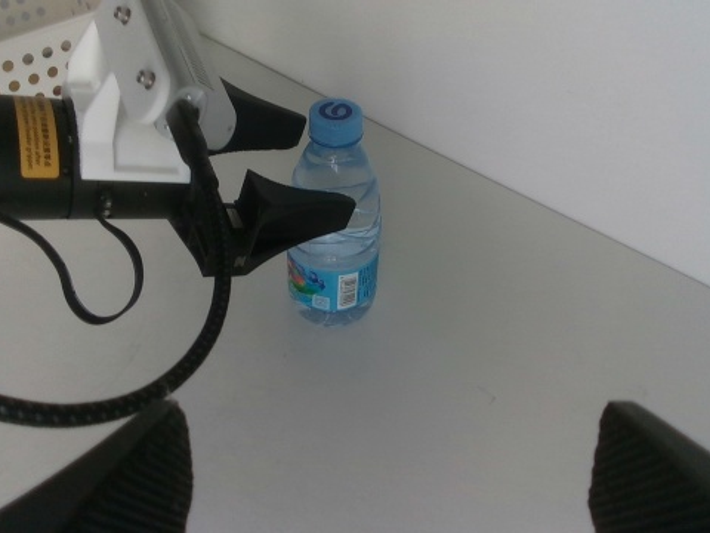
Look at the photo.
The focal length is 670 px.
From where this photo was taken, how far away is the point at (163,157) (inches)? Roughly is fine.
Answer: 12
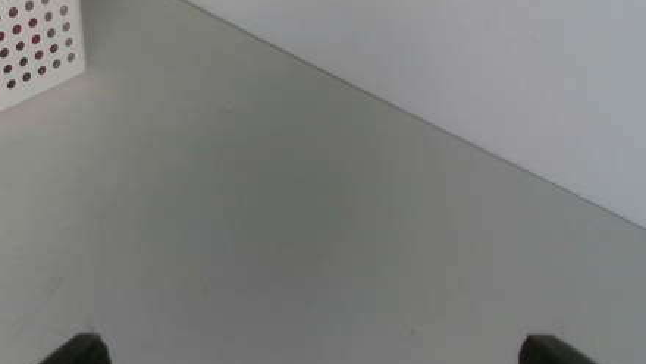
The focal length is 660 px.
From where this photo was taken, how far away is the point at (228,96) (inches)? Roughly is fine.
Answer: 26
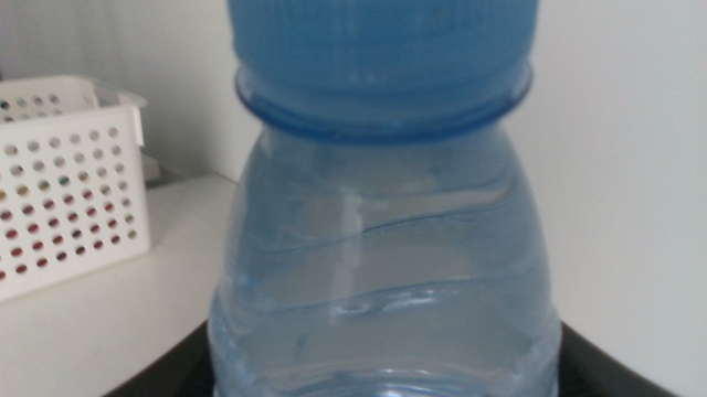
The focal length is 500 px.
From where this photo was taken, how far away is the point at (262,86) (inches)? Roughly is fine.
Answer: 14
